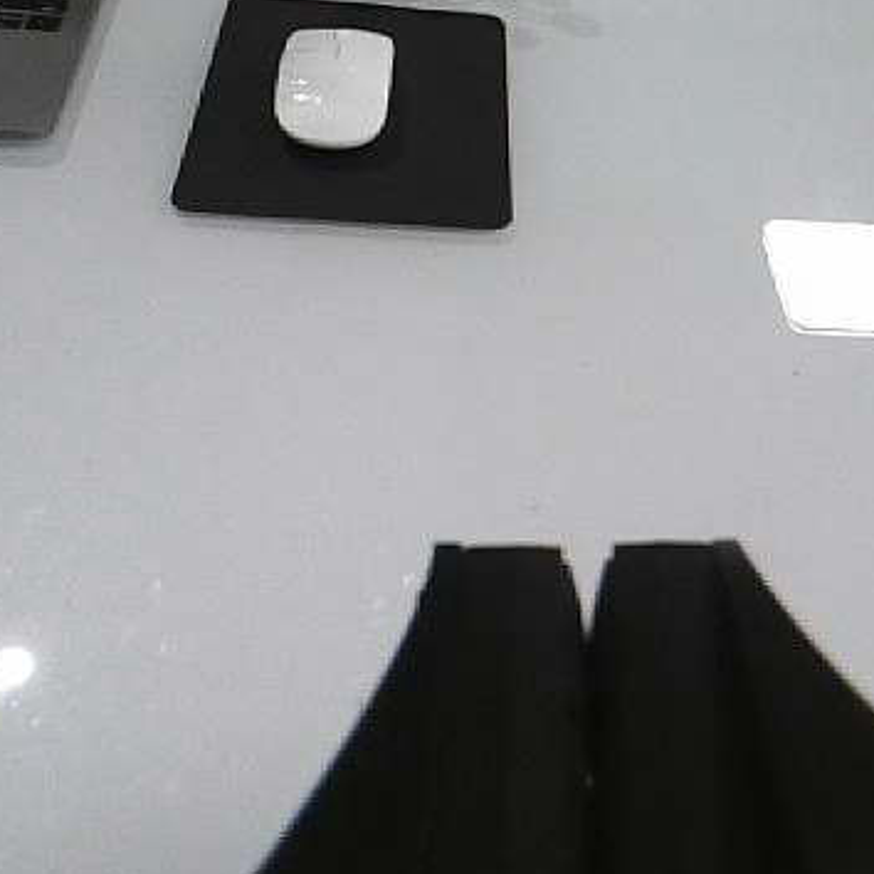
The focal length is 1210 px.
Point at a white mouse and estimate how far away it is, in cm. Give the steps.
Position in the image: (337, 70)
Endpoints: (276, 78), (389, 96)
Size in pixels = √((389 - 276)² + (96 - 78)²) = 114 px
Real size ≈ 5.9 cm
Distance from the camera = focal length · real size / size in pixels = 1210 · 5.9 / 114 = 62.6 cm
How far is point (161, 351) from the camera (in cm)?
51.5
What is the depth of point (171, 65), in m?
0.669
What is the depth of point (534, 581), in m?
0.107
